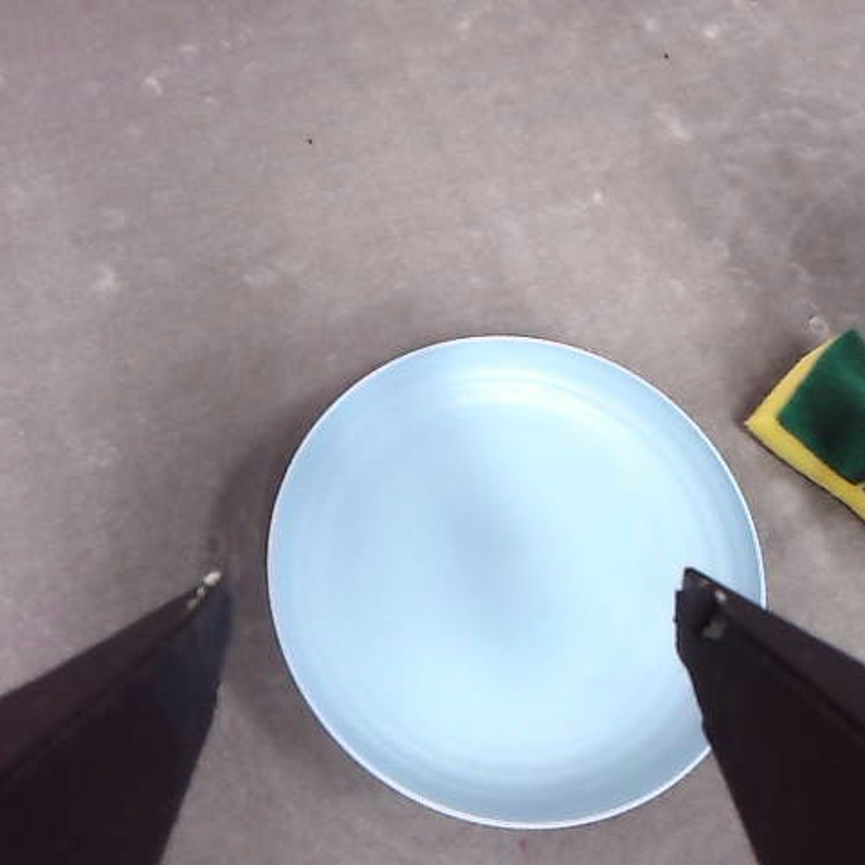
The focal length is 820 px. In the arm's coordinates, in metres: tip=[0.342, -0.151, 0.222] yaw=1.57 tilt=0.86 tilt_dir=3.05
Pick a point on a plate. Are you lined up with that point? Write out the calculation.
Plate: pixel (496, 512)
Where the gripper would land, going straight down: (400, 755)
Gap right in the image ~ 0.040 m
Gap up in the image ~ 0.101 m
Image right, in the arm's axes = (cos(yaw), sin(yaw)) = (cos(1.57), sin(1.57)) = (0.001, 1.000)
Image up, in the arm's axes = (-sin(yaw), cos(yaw)) = (-1.000, 0.001)
Move = gap right * image right + gap up * image up = 0.040 * (0.001, 1.000) + 0.101 * (-1.000, 0.001) = (-0.101, 0.040) m
New position = tip + move = (0.342, -0.151) + (-0.101, 0.040) = (0.241, -0.111) m
Distance to move = sqrt((-0.101)**2 + 0.040**2) = 0.109 m
Lined up (within 0.02 m)? 0.109 >= 0.02, so no
